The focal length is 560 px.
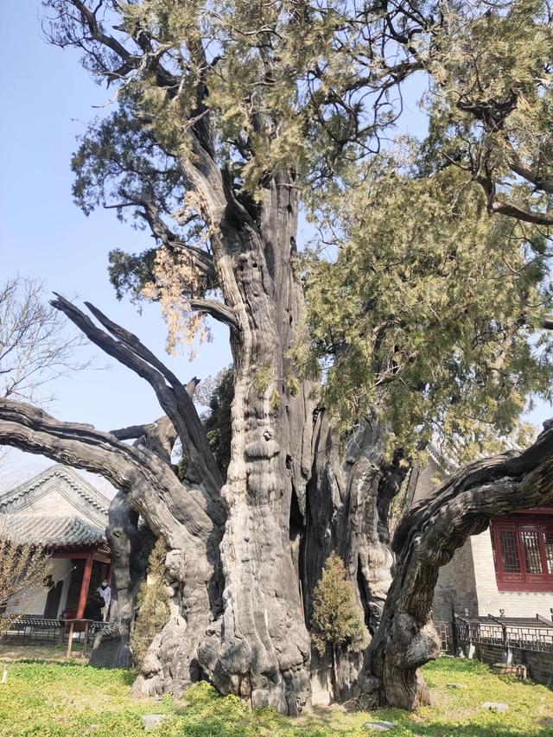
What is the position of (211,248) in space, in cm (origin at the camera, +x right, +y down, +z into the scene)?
(-129, -237, 1102)

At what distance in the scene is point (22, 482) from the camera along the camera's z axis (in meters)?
20.3

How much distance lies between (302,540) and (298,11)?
7.74 m

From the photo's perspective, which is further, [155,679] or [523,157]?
[155,679]

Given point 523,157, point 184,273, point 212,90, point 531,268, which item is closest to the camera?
point 523,157

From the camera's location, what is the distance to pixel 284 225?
11492 millimetres

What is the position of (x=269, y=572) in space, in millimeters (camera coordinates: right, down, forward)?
(-105, 2907, 7969)

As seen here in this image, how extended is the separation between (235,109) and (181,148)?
13.8 feet

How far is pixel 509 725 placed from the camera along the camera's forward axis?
6117mm

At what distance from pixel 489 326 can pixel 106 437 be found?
661cm

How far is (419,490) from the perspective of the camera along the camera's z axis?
19.8 meters

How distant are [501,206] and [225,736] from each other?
564 cm

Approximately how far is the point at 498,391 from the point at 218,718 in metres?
5.38

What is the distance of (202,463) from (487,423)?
5.19 m

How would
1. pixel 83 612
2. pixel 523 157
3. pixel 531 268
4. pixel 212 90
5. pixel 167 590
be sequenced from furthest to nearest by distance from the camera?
pixel 83 612 → pixel 167 590 → pixel 212 90 → pixel 531 268 → pixel 523 157

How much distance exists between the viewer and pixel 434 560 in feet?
20.0

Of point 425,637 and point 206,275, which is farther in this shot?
point 206,275

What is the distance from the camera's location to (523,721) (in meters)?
6.43

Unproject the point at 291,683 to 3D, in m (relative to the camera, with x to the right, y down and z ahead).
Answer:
(0.19, 4.04, 7.16)

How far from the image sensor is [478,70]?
493 cm

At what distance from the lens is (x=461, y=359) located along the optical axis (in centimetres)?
655

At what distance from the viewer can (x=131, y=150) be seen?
13.0m

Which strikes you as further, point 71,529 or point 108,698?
point 71,529
